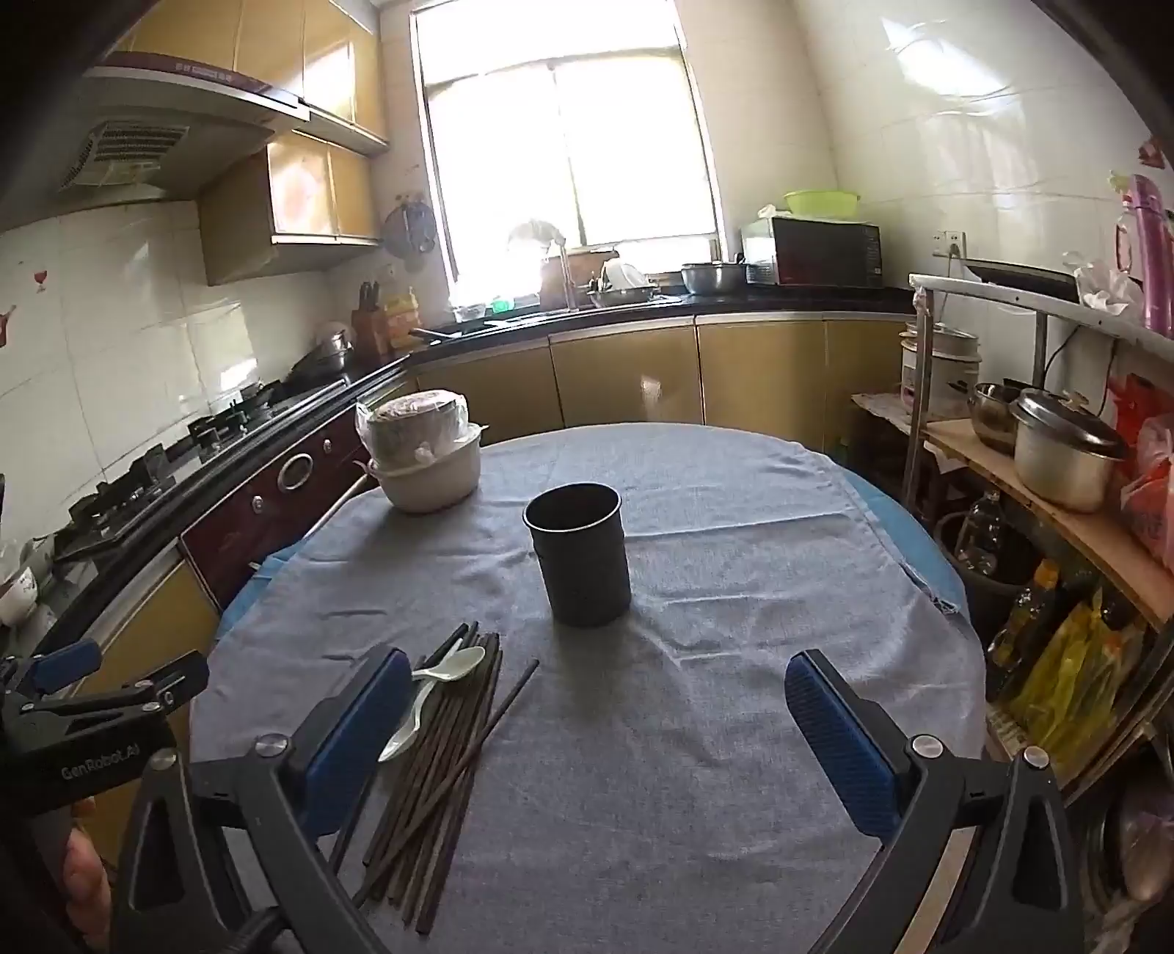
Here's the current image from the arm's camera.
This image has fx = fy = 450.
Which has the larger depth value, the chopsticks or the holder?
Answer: the holder
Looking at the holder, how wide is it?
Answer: 7.2 cm
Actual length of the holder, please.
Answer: 12.7 cm
